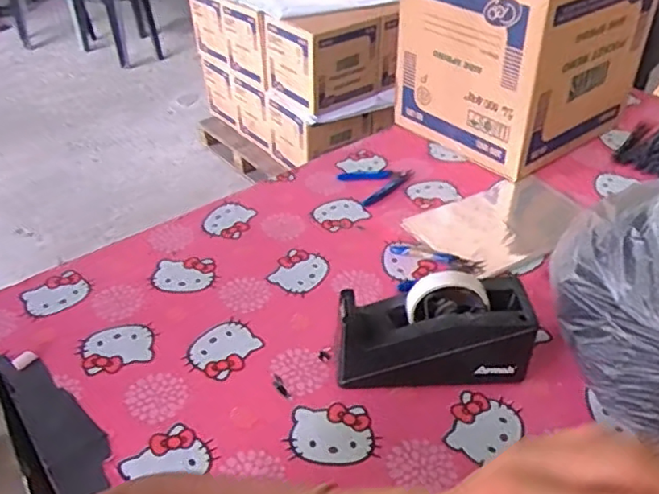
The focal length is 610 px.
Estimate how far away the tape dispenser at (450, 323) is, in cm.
63.9
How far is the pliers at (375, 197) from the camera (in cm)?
95.7
